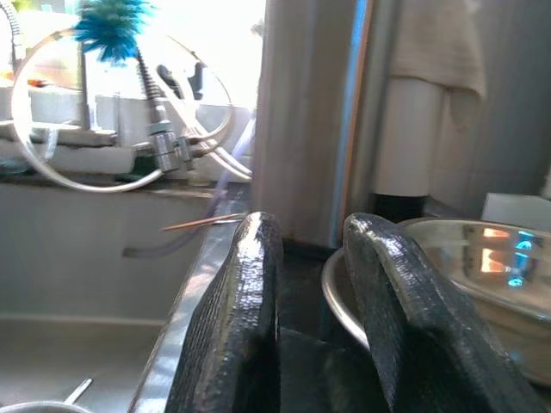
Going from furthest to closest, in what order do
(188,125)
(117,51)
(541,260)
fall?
(188,125)
(117,51)
(541,260)

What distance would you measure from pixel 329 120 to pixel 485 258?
0.15m

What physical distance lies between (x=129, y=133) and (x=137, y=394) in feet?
1.53

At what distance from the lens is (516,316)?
0.510 ft

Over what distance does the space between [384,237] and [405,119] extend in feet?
1.23

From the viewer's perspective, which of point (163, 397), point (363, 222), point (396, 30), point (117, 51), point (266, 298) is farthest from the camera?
point (117, 51)

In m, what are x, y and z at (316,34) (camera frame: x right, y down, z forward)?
(0.033, -0.131, 0.266)

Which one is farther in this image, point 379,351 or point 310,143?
point 310,143

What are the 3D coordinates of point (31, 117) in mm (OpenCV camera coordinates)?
(-377, -131, 524)

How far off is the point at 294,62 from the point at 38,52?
415 mm

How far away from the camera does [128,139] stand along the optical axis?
53.8cm

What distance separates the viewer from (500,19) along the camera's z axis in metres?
0.55

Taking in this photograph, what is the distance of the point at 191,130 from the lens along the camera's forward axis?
18.93 inches

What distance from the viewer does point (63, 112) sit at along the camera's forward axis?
53.8cm

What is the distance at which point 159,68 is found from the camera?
1.846 feet

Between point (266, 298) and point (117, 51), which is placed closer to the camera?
point (266, 298)

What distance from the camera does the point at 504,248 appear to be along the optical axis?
22.8 cm

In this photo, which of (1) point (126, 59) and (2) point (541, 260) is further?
(1) point (126, 59)

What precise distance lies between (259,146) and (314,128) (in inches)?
2.15

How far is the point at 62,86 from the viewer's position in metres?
0.55

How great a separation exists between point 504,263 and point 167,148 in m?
0.32

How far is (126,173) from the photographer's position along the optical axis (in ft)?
1.76

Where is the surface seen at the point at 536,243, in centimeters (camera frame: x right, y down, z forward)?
(17.1, 2.7, 22.0)
